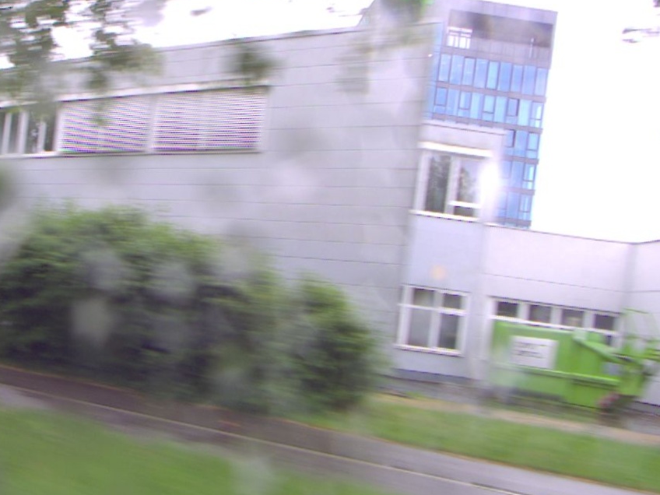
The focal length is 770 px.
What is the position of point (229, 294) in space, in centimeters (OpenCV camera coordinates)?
(-181, 80, 1382)

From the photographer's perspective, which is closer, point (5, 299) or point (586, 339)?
point (5, 299)

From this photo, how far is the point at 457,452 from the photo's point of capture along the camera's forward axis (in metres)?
11.2

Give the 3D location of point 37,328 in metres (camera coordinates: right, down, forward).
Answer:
(-5.92, 1.54, 14.82)

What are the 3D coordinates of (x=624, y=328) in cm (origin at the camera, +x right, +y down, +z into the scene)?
(1058, 297, 3068)

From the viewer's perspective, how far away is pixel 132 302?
1417 cm

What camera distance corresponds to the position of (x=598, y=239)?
3067 cm

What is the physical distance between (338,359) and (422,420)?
5.91ft

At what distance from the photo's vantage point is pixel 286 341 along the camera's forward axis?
13037mm

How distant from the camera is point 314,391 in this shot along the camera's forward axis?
1361cm

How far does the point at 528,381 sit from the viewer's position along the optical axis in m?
26.4

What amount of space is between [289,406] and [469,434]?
287 cm

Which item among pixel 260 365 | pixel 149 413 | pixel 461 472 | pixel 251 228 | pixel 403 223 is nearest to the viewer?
pixel 461 472

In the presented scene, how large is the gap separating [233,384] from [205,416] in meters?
0.74

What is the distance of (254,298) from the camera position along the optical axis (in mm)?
12764

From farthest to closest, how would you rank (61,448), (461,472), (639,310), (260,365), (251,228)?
(639,310) > (251,228) > (260,365) > (461,472) > (61,448)

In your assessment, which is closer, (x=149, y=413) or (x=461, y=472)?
(x=461, y=472)

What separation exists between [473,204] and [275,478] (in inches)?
930

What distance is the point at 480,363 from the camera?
29327 millimetres

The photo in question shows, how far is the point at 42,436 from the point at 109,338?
6.93 m

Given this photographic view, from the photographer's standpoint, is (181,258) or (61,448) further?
(181,258)

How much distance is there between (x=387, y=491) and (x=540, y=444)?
6297 millimetres

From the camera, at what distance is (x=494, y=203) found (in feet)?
98.1
